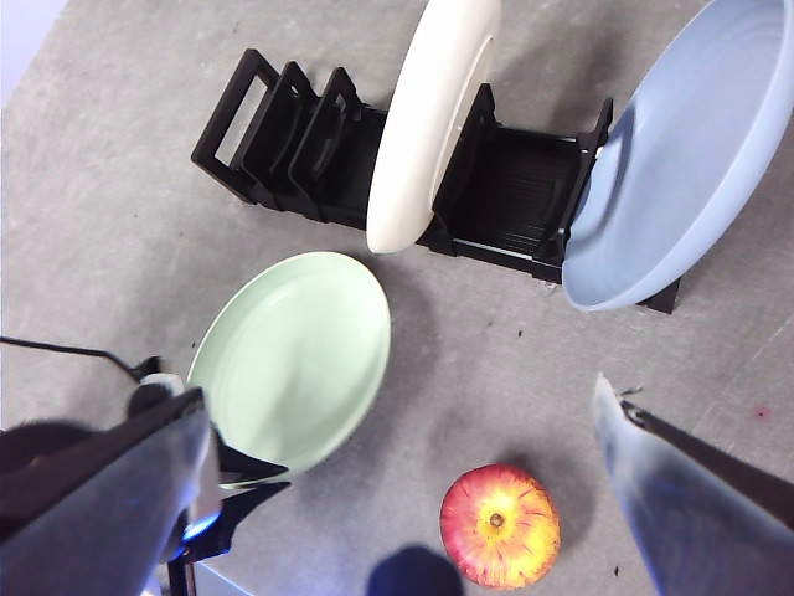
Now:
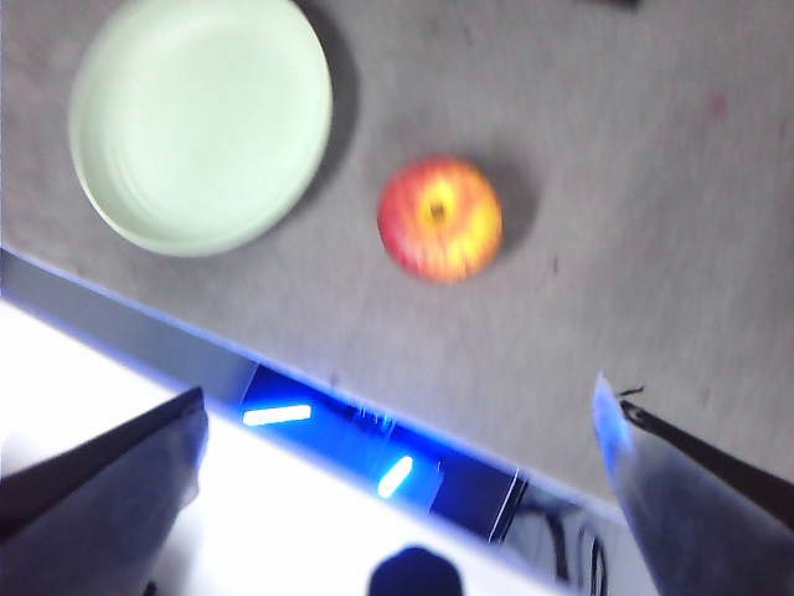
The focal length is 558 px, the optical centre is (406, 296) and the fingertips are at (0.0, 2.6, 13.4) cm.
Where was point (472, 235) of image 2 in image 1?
[531, 554]
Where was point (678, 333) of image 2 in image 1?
out of view
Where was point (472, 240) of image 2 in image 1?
[531, 559]
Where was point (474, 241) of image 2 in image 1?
[533, 560]
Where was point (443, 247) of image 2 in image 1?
[503, 565]
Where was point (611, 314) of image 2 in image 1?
out of view
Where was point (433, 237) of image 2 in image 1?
[493, 550]
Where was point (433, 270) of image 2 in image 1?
[494, 585]
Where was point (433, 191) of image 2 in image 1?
[493, 503]
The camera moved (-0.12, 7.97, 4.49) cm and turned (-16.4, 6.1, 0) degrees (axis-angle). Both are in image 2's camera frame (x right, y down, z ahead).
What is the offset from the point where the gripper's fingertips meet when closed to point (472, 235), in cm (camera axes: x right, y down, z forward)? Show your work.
In image 1: (531, 554)
Lens distortion: small
With the camera's turn undone = (531, 554) rotated by (16.4, -6.1, 0) degrees = (462, 376)
Shift in y = 376 - 235 = 141 px
Pixels from centre = 376 - 296 = 80 px
Depth = (focal length * move down - pixels from centre * move ahead) / shift = (558 * 7.97 - 80 * 4.49) / 141 = (4447.26 - 359.2) / 141 = 4088.06 / 141 = 29.0 cm
Right of the camera = (x - centre x) * depth / focal length = (472 - 406) * 29.0 / 558 = 3.4 cm
Down from the camera = (y - centre y) * depth / focal length = (235 - 296) * 29.0 / 558 = -3.2 cm
From the fingertips = (right, down, depth) - fingertips = (3.4, -3.2, 29.0) - (0.0, 2.6, 13.4) = (3.4, -5.8, 15.6) cm
Between the fingers? no
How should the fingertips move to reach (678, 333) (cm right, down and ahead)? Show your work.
In image 1: out of view, so can't triangulate
Estimated depth ~ 32.8 cm
Right of the camera ~ 15.8 cm
Down from the camera ~ 2.2 cm
From the fingertips = (right, down, depth) - fingertips = (15.8, 2.2, 32.8) - (0.0, 2.6, 13.4) = (15.8, -0.4, 19.4) cm
Between the fingers? no
